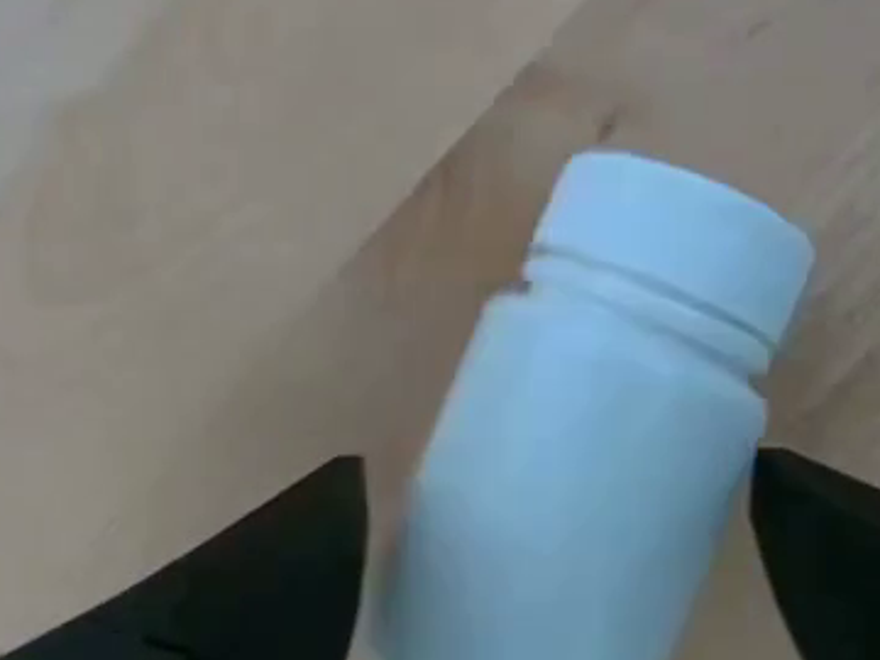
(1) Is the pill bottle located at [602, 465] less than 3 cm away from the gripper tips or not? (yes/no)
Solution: Yes
